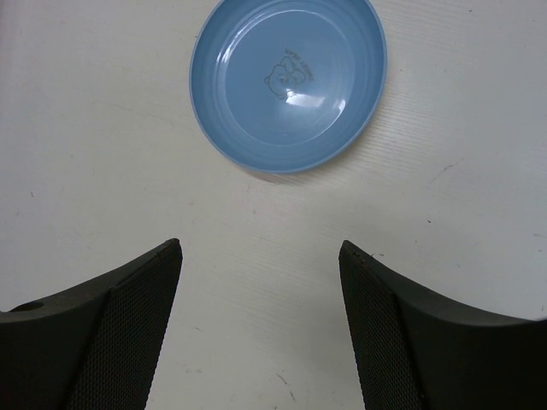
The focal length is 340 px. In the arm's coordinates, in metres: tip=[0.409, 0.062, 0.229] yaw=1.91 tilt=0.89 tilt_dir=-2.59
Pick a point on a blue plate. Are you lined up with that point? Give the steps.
Blue plate: pixel (287, 73)
Going straight down, the gripper lands at: (318, 220)
Offset right in the picture ≈ -0.031 m
Offset up in the picture ≈ 0.154 m
Picture right, in the arm's axes = (cos(yaw), sin(yaw)) = (cos(1.91), sin(1.91)) = (-0.333, 0.943)
Picture up, in the arm's axes = (-sin(yaw), cos(yaw)) = (-0.943, -0.333)
Move = offset right × picture right + offset up × picture up = -0.031 × (-0.333, 0.943) + 0.154 × (-0.943, -0.333) = (-0.135, -0.081) m
New position = tip + move = (0.409, 0.062) + (-0.135, -0.081) = (0.274, -0.019) m
Distance to move = √((-0.135)² + (-0.081)²) = 0.157 m
Lined up (within 0.02 m)? 0.157 ≥ 0.02, so no
